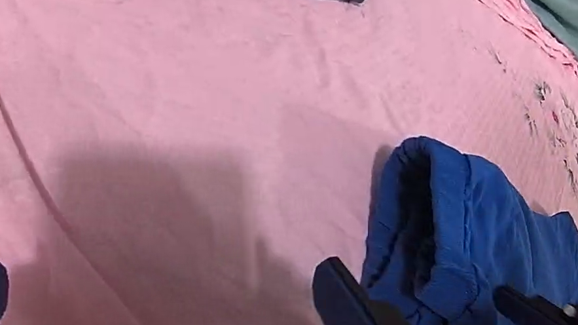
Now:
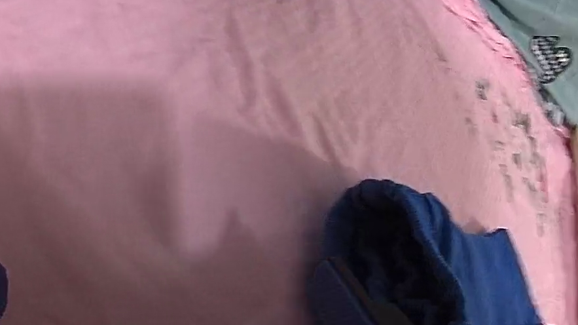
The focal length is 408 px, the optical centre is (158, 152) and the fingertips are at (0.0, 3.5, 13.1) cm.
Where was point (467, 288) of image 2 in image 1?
[530, 257]
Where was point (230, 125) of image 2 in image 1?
[309, 98]
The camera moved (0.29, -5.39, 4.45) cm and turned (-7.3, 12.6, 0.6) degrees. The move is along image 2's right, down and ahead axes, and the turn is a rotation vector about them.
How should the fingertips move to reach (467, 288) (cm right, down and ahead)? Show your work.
Same point in image 1: (530, 257)
Lens distortion: too large to triangulate
Depth ≈ 19.5 cm
Right of the camera ≈ 20.0 cm
Down from the camera ≈ 8.8 cm
Offset = (right, down, depth) - fingertips = (20.0, 8.8, 19.5) - (0.0, 3.5, 13.1) = (20.0, 5.3, 6.4) cm
Would closing now pinch that exact spot? no
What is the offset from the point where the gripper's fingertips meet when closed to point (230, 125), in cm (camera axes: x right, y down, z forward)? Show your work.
Same point in image 1: (309, 98)
Lens distortion: small
Without the rotation = (309, 98) rotated by (7.3, -12.6, -0.6) degrees = (215, 47)
Shift in y = 47 - 125 = -78 px
Pixels from centre = 47 - 152 = -105 px
Depth = (focal length × move down - pixels from centre × move ahead) / shift = (408 × (-5.39) - (-105) × 4.45) / (-78) = (-2199.12 - (-467.25)) / (-78) = -1731.87 / (-78) = 22.2 cm
Right of the camera = (x - centre x) × depth / focal length = (230 - 158) × 22.2 / 408 = 3.9 cm
Down from the camera = (y - centre y) × depth / focal length = (125 - 152) × 22.2 / 408 = -1.5 cm
Offset = (right, down, depth) - fingertips = (3.9, -1.5, 22.2) - (0.0, 3.5, 13.1) = (3.9, -5.0, 9.1) cm
Would closing now pinch that exact spot? no
